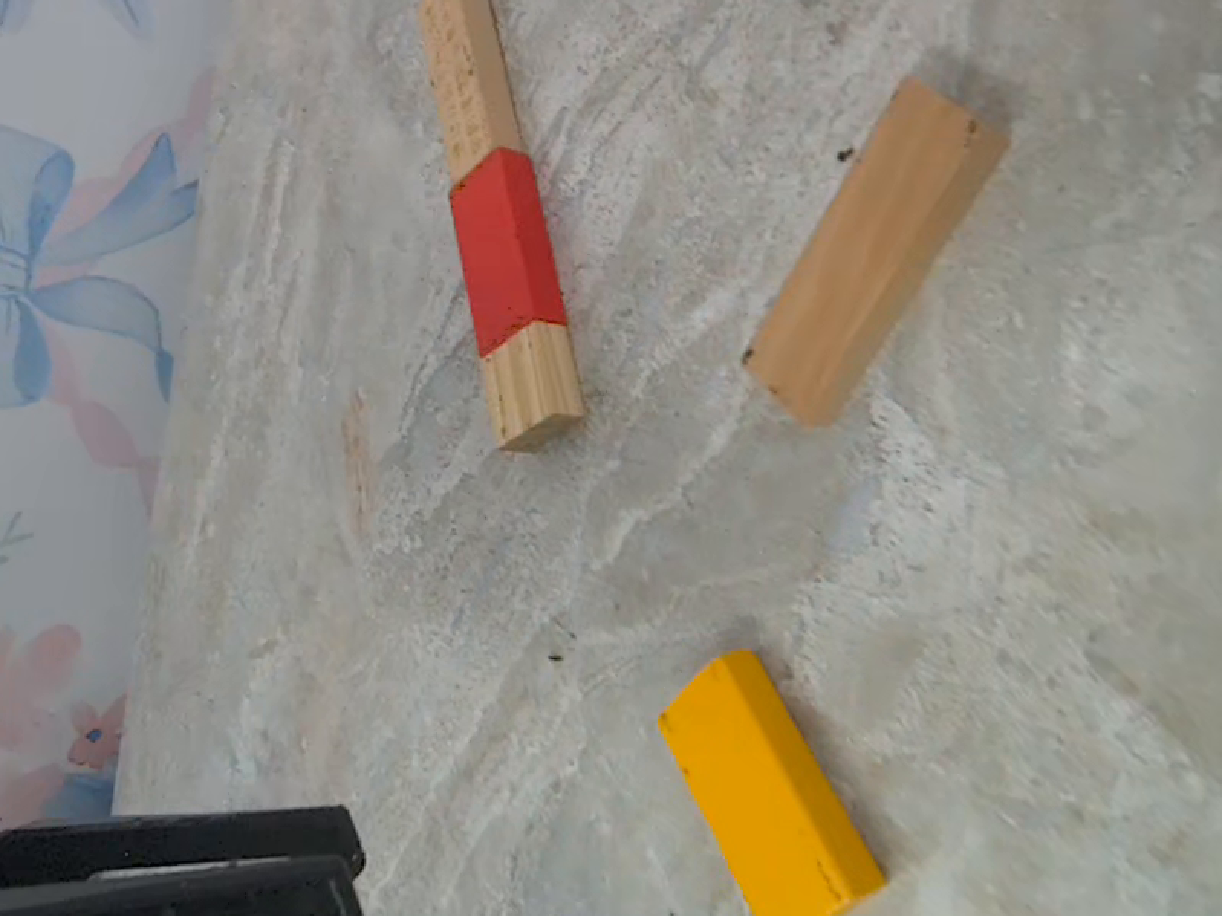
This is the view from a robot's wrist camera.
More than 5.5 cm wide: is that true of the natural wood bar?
no
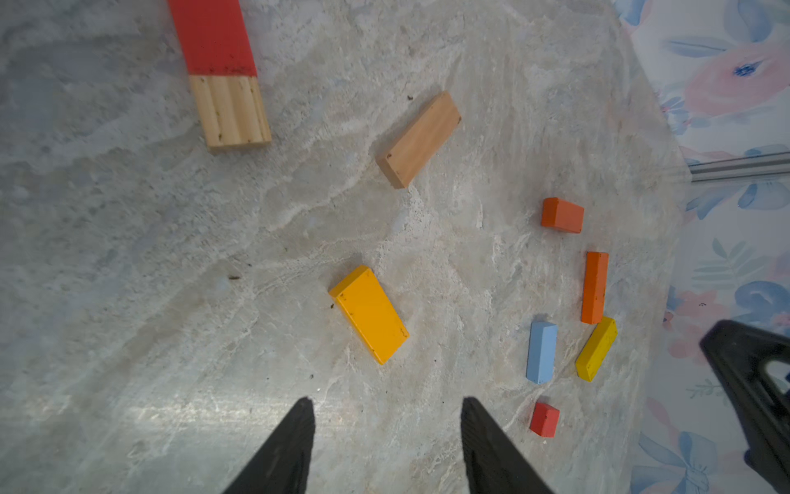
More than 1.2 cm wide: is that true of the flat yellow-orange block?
yes
